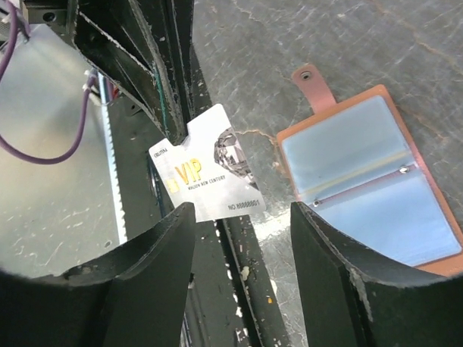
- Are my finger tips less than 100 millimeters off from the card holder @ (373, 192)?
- no
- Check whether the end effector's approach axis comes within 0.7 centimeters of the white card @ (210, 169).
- no
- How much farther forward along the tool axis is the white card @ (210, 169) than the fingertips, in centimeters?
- 2.5 centimeters
